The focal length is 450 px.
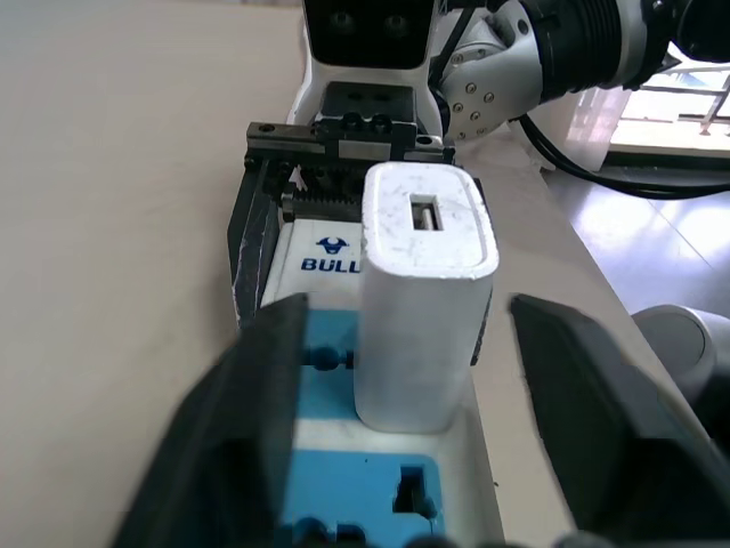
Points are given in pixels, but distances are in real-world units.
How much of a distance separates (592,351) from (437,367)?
0.03 m

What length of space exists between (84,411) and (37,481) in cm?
2.2

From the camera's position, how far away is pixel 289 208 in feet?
0.60

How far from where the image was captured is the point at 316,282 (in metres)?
0.14

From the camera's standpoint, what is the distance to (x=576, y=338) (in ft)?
0.27

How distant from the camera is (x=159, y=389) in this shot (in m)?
0.15

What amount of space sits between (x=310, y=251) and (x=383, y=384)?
64 mm

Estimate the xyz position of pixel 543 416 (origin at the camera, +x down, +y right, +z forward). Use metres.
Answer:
(0.030, 0.037, 0.094)

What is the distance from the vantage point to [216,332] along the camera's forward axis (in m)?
0.17

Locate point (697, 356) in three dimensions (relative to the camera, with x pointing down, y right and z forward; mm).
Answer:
(58, 234, 314)

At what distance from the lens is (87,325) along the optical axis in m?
0.17

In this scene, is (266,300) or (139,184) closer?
(266,300)

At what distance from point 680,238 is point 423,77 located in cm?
191.9

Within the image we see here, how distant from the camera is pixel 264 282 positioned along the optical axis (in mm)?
144

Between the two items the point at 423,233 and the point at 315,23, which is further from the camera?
the point at 315,23

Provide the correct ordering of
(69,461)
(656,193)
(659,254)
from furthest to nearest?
(659,254)
(656,193)
(69,461)

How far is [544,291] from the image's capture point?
19.9cm

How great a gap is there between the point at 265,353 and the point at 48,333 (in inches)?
4.90

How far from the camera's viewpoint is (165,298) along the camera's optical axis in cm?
17.8

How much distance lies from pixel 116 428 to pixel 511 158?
0.865ft

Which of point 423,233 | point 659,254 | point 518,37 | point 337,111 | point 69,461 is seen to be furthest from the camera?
point 659,254

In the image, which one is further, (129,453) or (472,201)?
(129,453)

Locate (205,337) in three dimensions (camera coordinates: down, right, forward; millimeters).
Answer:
(23, -59, 165)
